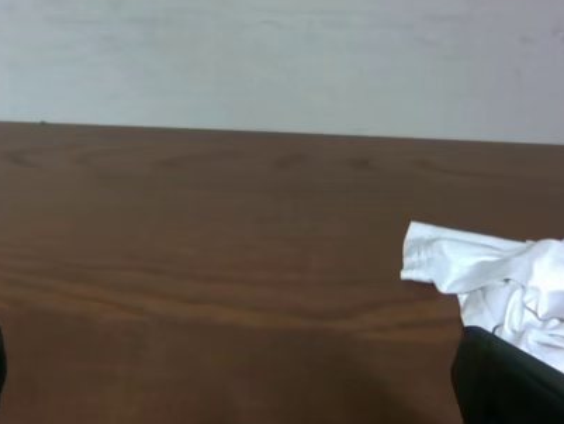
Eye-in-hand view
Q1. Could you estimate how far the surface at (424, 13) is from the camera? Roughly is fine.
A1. 54 cm.

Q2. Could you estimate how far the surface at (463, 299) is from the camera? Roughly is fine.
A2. 36 cm.

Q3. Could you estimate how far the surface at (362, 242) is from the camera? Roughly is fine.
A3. 41 cm.

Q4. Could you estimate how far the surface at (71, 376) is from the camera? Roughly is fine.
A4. 27 cm.

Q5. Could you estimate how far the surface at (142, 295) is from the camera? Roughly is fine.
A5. 34 cm.

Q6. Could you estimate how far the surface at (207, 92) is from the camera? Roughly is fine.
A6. 58 cm.

